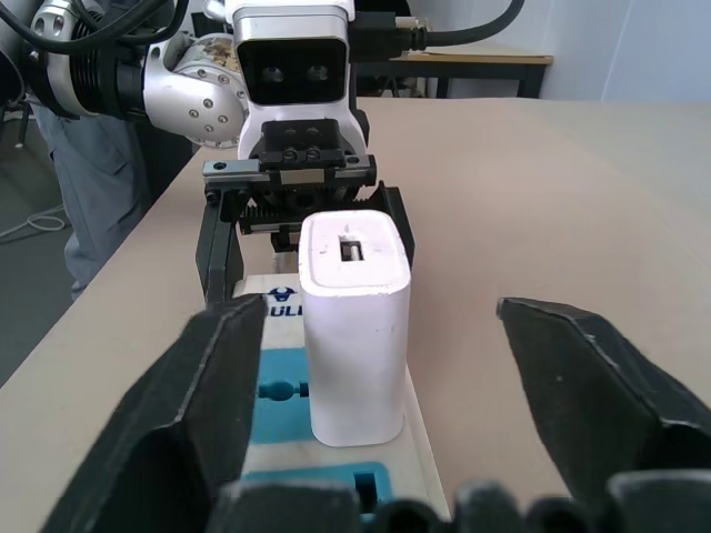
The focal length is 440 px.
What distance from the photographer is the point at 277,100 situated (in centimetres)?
18.9

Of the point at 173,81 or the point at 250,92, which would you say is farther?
the point at 173,81

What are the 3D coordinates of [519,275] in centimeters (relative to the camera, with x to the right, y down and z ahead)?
(9.9, 0.6, 25.7)

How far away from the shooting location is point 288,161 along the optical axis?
18.2 centimetres

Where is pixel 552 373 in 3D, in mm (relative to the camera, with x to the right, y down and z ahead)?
(38, 20, 81)

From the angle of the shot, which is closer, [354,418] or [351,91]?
[354,418]

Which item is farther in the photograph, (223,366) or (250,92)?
(250,92)

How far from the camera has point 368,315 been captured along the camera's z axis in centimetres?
9.7

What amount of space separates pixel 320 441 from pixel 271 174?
11.2 centimetres

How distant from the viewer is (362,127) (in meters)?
0.240

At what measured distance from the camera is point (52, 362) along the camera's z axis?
181mm

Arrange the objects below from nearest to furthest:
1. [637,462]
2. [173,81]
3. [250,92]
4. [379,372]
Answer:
[637,462], [379,372], [250,92], [173,81]

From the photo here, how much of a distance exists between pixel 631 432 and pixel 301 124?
174mm

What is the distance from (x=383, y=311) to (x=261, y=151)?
122mm

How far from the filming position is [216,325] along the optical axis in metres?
0.075

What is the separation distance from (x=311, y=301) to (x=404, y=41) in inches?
6.94

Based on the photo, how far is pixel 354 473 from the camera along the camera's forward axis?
0.102m

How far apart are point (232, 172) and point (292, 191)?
2.7 centimetres

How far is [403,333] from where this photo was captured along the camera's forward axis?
0.104 metres

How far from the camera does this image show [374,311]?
0.316 ft

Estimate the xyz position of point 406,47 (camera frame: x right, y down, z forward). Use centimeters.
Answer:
(2.8, -11.1, 22.2)

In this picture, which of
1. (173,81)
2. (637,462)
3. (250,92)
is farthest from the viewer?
(173,81)

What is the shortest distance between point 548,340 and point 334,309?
0.043 meters
